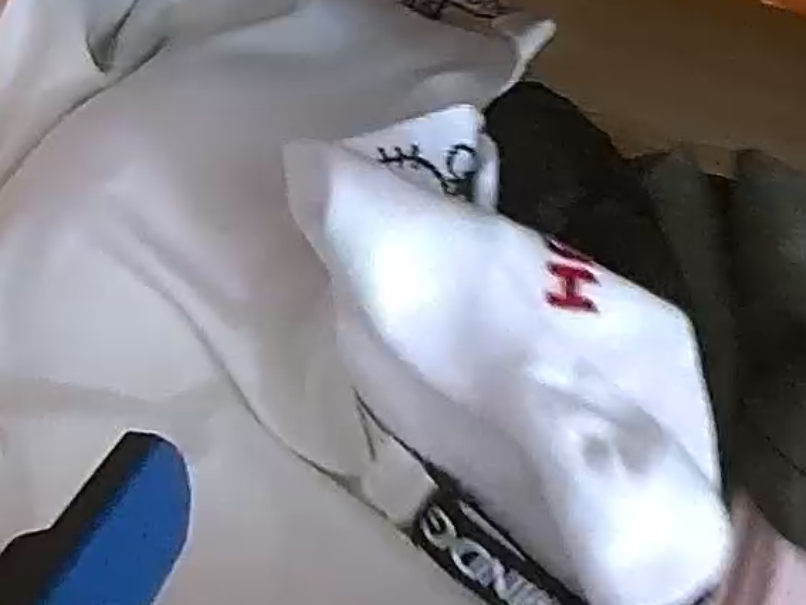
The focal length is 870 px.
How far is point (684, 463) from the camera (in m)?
0.152
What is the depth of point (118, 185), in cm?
19.9
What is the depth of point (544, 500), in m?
0.151
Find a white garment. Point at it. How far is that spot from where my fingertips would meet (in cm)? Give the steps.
Where the fingertips would meet: at (534, 425), depth ≈ 12.9 cm
White garment: at (508, 357), depth ≈ 15.2 cm
Ahead = object depth − fingertip depth = 15.2 − 12.9 = 2.3 cm
Right of the fingertips ≈ -0.4 cm
Down from the fingertips ≈ -0.6 cm
Straight-line distance = √(ahead² + right² + down²) = √(2.3² + (-0.4)² + (-0.6)²) = 2.4 cm
